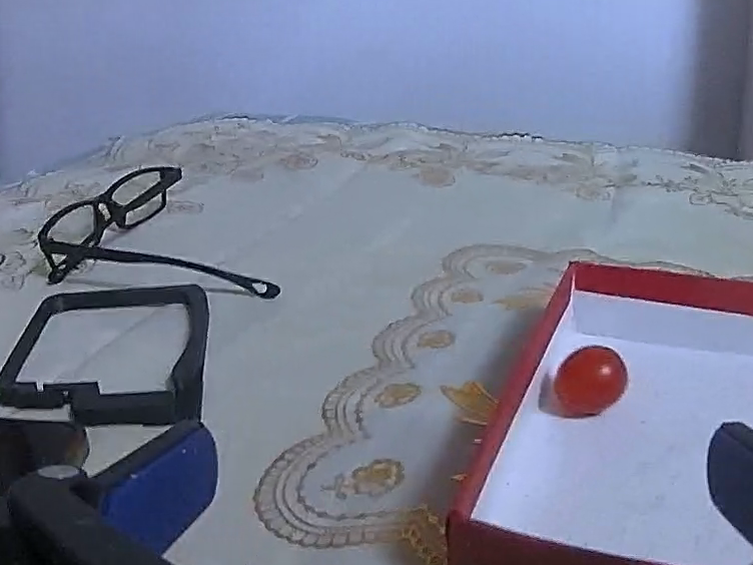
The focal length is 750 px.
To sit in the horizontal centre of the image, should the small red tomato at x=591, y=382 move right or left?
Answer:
left
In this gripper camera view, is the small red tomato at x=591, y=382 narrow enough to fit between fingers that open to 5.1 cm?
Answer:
Yes
